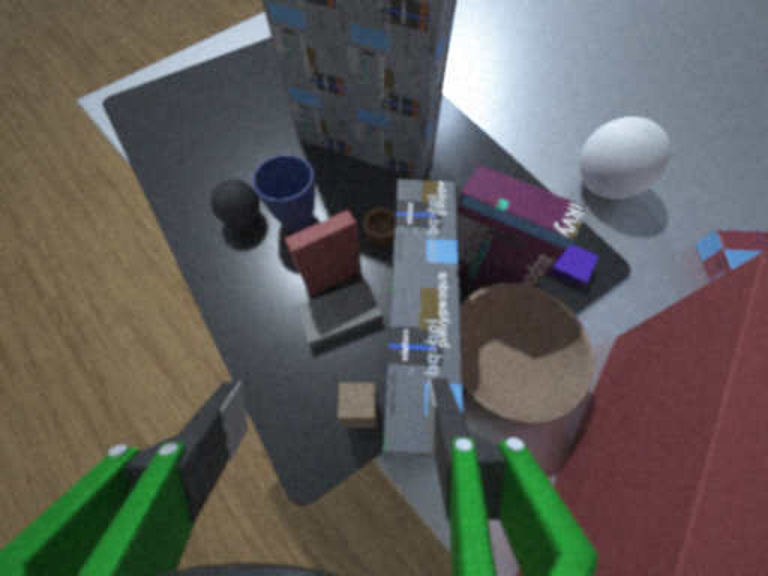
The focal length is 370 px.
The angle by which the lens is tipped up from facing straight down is 26°.
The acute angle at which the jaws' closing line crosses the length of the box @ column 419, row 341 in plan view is 86°.
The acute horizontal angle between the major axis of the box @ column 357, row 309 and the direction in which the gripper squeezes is 22°.
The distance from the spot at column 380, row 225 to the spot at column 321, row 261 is 0.081 m.
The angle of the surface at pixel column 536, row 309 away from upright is 29°.
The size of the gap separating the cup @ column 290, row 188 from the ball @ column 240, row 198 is 0.009 m.
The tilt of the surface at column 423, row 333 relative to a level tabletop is 0°.
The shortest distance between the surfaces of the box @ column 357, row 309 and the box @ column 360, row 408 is 0.045 m.
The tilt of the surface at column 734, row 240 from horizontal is 0°.
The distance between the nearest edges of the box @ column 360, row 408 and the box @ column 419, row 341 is 0.006 m.
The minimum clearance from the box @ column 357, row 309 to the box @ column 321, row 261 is 0.009 m.
